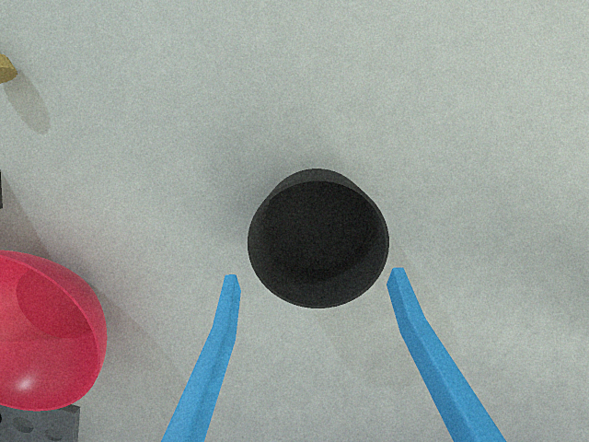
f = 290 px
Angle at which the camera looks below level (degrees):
72
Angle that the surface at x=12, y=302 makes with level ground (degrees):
42
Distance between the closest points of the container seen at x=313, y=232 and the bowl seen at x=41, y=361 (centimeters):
13.4
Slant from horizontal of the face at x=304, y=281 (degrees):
88
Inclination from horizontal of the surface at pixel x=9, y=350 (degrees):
50
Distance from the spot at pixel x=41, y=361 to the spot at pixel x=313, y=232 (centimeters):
28.2
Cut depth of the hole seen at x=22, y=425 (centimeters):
0.5
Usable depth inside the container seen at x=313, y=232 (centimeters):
5.2
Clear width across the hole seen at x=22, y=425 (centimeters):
2.3
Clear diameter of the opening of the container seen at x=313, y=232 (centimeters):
8.6
